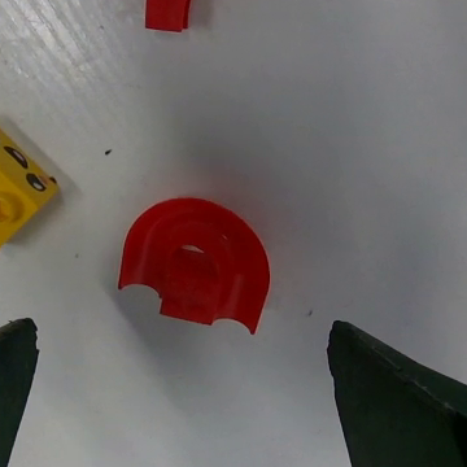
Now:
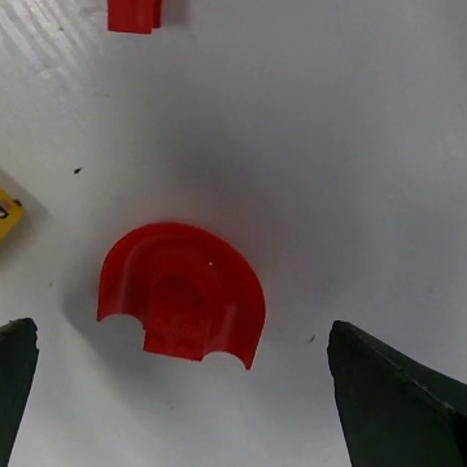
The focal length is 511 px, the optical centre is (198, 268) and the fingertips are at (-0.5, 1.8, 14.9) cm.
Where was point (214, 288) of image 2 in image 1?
[225, 258]
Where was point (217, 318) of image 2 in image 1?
[226, 287]
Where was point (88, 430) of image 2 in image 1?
[104, 396]
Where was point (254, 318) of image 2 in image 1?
[259, 287]
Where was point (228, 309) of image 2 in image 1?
[237, 278]
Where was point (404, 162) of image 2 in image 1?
[392, 153]
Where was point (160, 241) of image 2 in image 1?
[178, 216]
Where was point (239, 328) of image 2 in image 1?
[245, 297]
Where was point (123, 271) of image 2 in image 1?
[144, 243]
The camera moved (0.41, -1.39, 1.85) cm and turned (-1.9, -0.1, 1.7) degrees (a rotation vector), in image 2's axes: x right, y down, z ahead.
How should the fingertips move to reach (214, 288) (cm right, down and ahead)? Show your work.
Same point in image 1: (225, 258)
Lens distortion: small
Corrected for the turn = (225, 258) rotated by (1.9, 0.1, -1.7) degrees = (225, 240)
Shift in y = 240 - 288 = -48 px
Pixels from centre = 240 - 268 = -28 px
Depth = (focal length × move down - pixels from centre × move ahead) / shift = (511 × (-1.39) - (-28) × 1.85) / (-48) = (-710.29 - (-51.8)) / (-48) = -658.49 / (-48) = 13.7 cm
Right of the camera = (x - centre x) × depth / focal length = (214 - 198) × 13.7 / 511 = 0.4 cm
Down from the camera = (y - centre y) × depth / focal length = (288 - 268) × 13.7 / 511 = 0.5 cm
From the fingertips = (right, down, depth) - fingertips = (0.4, 0.5, 13.7) - (-0.5, 1.8, 14.9) = (0.9, -1.3, -1.2) cm
Is that point where the fingertips would close? maybe
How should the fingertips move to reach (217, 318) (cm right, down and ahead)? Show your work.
Same point in image 1: (226, 287)
Lens distortion: small
Corrected for the turn = (226, 287) rotated by (1.9, 0.1, -1.7) degrees = (227, 269)
Shift in y = 269 - 318 = -49 px
Pixels from centre = 269 - 268 = 1 px
Depth = (focal length × move down - pixels from centre × move ahead) / shift = (511 × (-1.39) - 1 × 1.85) / (-49) = (-710.29 - 1.85) / (-49) = -712.14 / (-49) = 14.5 cm
Right of the camera = (x - centre x) × depth / focal length = (217 - 198) × 14.5 / 511 = 0.5 cm
Down from the camera = (y - centre y) × depth / focal length = (318 - 268) × 14.5 / 511 = 1.4 cm
From the fingertips = (right, down, depth) - fingertips = (0.5, 1.4, 14.5) - (-0.5, 1.8, 14.9) = (1.0, -0.4, -0.4) cm
Is that point where the fingertips would close? yes
